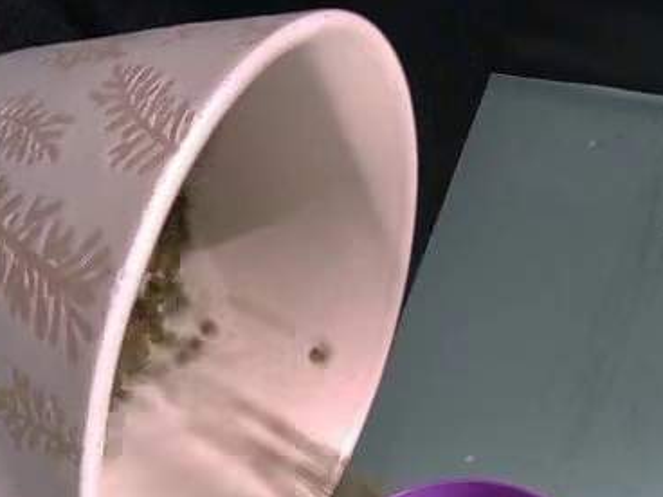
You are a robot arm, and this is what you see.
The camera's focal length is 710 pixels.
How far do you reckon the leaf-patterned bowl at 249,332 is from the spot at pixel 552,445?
The real-world distance between the leaf-patterned bowl at 249,332 and the spot at pixel 552,445 is approximately 576 mm.
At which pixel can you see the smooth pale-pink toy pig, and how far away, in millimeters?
I can't tell, because I don't see any smooth pale-pink toy pig.
